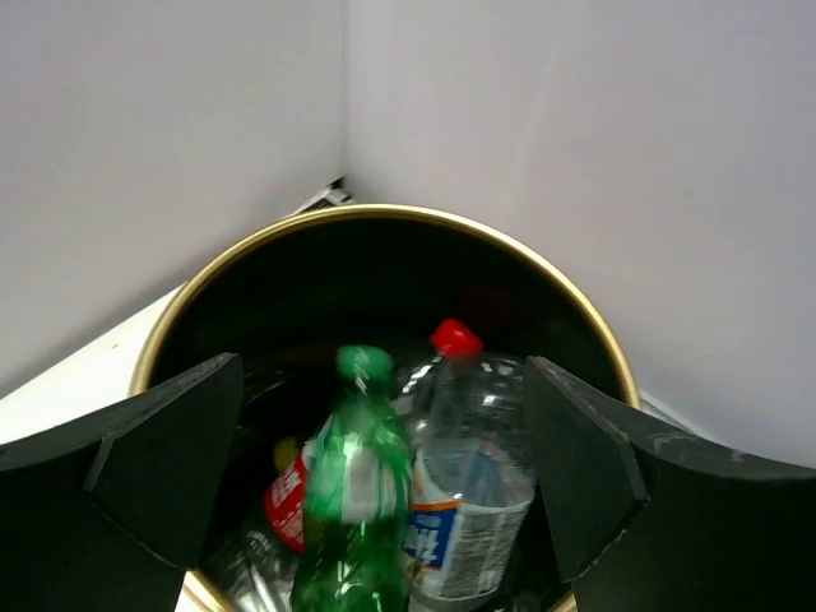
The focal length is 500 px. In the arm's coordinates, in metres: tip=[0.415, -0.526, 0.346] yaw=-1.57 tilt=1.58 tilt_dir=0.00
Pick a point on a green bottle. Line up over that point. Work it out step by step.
Green bottle: pixel (358, 487)
Going straight down, the gripper lands at: (361, 506)
Gap right in the picture ≈ -0.002 m
Gap up in the picture ≈ 0.008 m
Picture right, in the arm's axes = (cos(yaw), sin(yaw)) = (cos(-1.57), sin(-1.57)) = (0.001, -1.000)
Picture up, in the arm's axes = (-sin(yaw), cos(yaw)) = (1.000, 0.001)
Move = gap right · picture right + gap up · picture up = -0.002 · (0.001, -1.000) + 0.008 · (1.000, 0.001) = (0.008, 0.002) m
New position = tip + move = (0.415, -0.526) + (0.008, 0.002) = (0.423, -0.524) m
Distance to move = √(0.008² + 0.002²) = 0.008 m
Lined up before moving (within 0.02 m)? 0.008 < 0.02, so yes
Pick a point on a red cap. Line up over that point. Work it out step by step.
Red cap: pixel (451, 338)
Going straight down, the gripper lands at: (361, 506)
Gap right in the picture ≈ 0.052 m
Gap up in the picture ≈ 0.111 m
Picture right, in the arm's axes = (cos(yaw), sin(yaw)) = (cos(-1.57), sin(-1.57)) = (0.001, -1.000)
Picture up, in the arm's axes = (-sin(yaw), cos(yaw)) = (1.000, 0.001)
Move = gap right · picture right + gap up · picture up = 0.052 · (0.001, -1.000) + 0.111 · (1.000, 0.001) = (0.111, -0.052) m
New position = tip + move = (0.415, -0.526) + (0.111, -0.052) = (0.526, -0.578) m
Distance to move = √(0.111² + (-0.052)²) = 0.123 m
Lined up before moving (within 0.02 m)? 0.123 ≥ 0.02, so no
